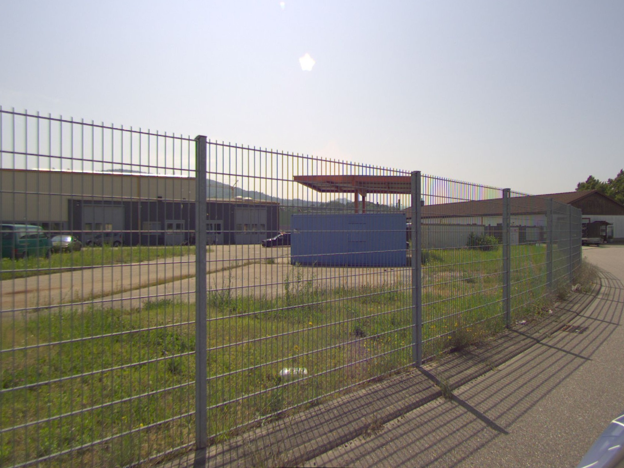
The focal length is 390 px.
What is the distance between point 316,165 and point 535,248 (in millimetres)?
5439

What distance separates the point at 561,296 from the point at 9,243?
20944 mm

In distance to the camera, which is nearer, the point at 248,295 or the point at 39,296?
the point at 248,295

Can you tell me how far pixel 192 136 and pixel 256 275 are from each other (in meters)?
12.8

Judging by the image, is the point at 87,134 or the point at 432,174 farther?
the point at 432,174

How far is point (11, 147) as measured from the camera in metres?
2.00

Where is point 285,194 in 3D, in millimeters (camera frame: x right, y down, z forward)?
(-211, -302, 3106)

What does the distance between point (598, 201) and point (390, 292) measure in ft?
185

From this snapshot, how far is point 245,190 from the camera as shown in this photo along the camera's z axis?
2.86 metres

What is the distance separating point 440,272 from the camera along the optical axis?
49.2ft

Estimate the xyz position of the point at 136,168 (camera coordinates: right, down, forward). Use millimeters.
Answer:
(-1090, -391, 2403)

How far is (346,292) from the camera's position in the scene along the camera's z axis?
9614 millimetres

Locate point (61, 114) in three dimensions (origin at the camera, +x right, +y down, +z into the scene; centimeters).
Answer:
(-137, -63, 213)

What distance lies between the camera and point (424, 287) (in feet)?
34.0

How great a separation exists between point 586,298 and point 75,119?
9.63 metres

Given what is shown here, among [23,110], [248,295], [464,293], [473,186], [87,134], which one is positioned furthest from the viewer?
[248,295]

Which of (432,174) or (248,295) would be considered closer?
(432,174)

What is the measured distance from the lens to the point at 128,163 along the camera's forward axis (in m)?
2.37

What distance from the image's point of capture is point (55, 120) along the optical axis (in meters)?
2.13

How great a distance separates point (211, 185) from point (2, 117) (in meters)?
1.16

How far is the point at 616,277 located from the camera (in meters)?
12.2

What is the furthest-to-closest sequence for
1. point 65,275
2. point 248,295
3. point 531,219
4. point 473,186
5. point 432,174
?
1. point 65,275
2. point 248,295
3. point 531,219
4. point 473,186
5. point 432,174

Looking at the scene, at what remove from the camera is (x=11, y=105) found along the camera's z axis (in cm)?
200
